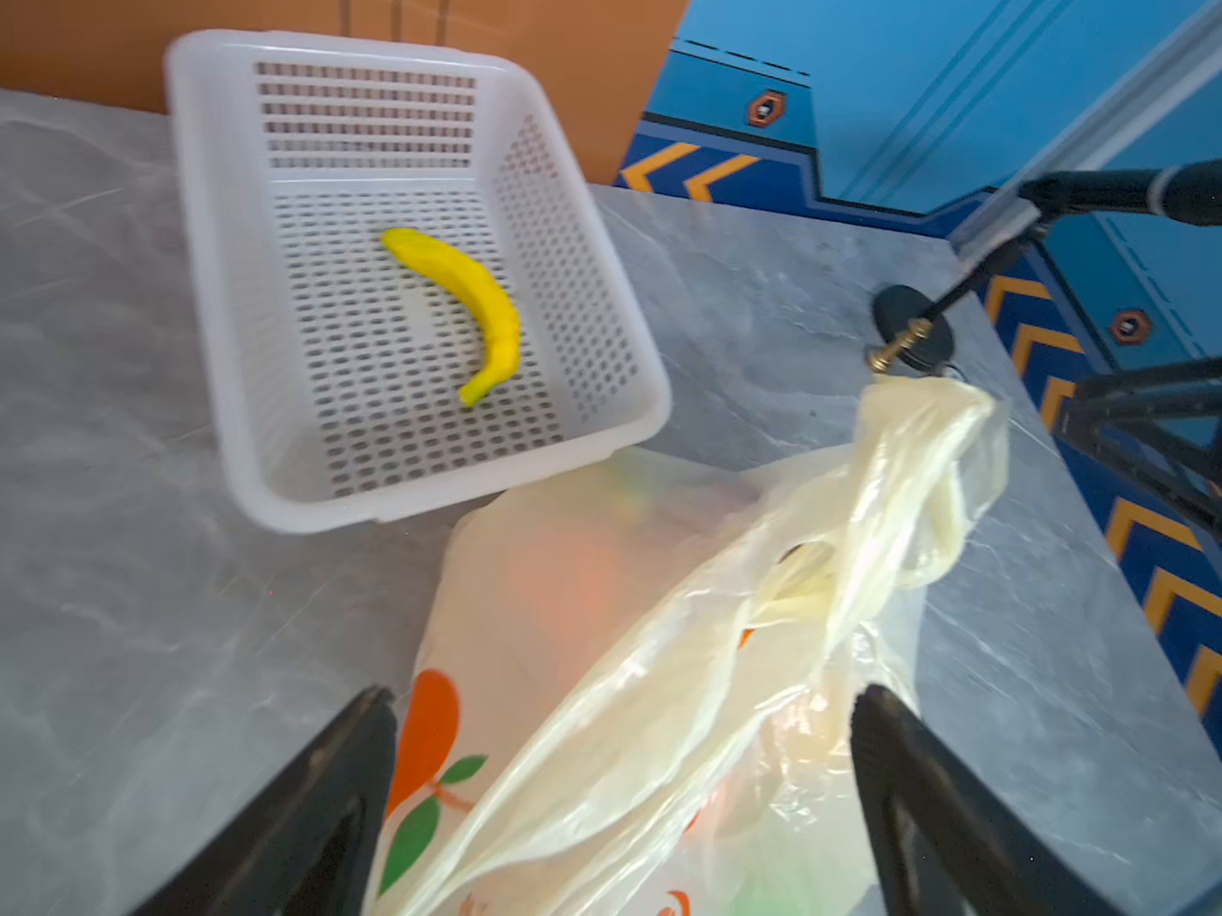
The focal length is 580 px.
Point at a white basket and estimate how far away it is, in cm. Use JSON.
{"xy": [339, 141], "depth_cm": 48.0}
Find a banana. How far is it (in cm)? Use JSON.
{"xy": [425, 256], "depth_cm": 46.3}
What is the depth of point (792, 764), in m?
0.310
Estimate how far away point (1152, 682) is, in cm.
59.4
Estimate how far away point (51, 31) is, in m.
0.428
